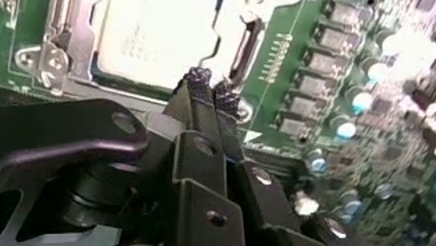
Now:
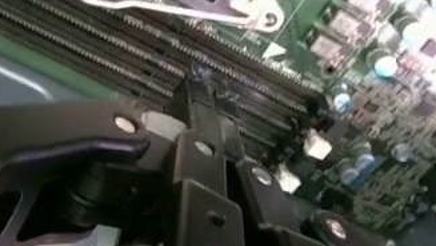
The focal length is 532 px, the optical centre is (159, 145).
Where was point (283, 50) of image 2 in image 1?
[259, 133]
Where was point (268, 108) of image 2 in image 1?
hidden
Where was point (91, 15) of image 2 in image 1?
hidden
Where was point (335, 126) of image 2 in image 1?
[318, 185]
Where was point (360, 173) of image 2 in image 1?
[353, 216]
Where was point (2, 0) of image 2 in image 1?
hidden
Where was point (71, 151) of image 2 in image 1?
on the gripper
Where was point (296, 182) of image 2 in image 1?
hidden
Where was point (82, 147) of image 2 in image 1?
on the gripper
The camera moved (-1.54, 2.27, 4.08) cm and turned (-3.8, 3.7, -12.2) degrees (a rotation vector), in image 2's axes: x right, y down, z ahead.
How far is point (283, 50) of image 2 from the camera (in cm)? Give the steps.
In image 1: (259, 133)
Lens distortion: small
Corrected for the turn = (259, 133) rotated by (3.8, -3.7, 12.2) degrees = (228, 116)
Parallax in y = 116 - 50 = 66 px
Pixels from centre = 116 - 145 = -29 px
Depth = (focal length * move down - pixels from centre * move ahead) / parallax = (532 * 2.27 - (-29) * 4.08) / 66 = (1207.64 - (-118.32)) / 66 = 1325.96 / 66 = 20.1 cm
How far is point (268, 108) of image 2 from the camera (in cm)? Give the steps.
In image 1: hidden, so can't triangulate
Depth by eye ≈ 21.1 cm
